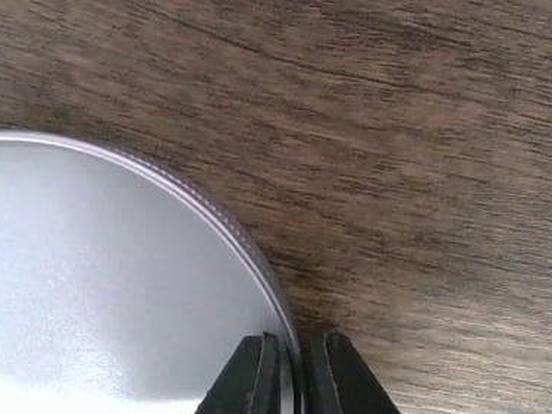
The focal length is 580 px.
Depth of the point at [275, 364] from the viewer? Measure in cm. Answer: 9
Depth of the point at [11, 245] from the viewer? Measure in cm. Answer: 9
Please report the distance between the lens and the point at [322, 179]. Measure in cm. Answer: 9
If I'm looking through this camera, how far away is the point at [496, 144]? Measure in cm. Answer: 9
